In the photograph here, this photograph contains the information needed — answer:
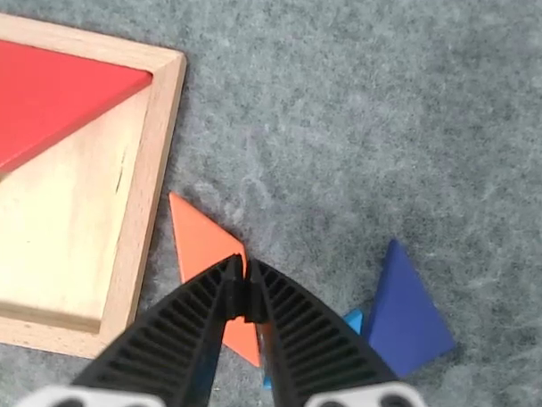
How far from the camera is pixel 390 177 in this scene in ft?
0.550

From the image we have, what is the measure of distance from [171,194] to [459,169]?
0.389 feet

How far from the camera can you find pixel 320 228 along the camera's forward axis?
0.545ft

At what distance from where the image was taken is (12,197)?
160mm

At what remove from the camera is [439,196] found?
0.168m

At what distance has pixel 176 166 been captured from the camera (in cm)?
16.4

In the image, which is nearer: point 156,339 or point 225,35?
point 156,339

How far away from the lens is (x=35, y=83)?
15.4cm

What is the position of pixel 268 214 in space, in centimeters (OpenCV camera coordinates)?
(-0.1, 0.5, 16.5)

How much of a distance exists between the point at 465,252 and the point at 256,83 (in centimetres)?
11.2

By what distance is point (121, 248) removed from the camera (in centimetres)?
15.4

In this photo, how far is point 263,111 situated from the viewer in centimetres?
16.7

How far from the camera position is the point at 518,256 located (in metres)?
0.168

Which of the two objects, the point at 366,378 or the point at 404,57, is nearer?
the point at 366,378

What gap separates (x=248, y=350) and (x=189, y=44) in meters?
0.125

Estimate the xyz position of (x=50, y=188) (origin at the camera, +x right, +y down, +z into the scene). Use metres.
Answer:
(-0.087, -0.006, 0.161)

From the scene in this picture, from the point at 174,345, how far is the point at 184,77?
0.113 metres

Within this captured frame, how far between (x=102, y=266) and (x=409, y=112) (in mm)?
140

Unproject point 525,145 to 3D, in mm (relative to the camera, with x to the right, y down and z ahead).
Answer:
(108, -24, 170)
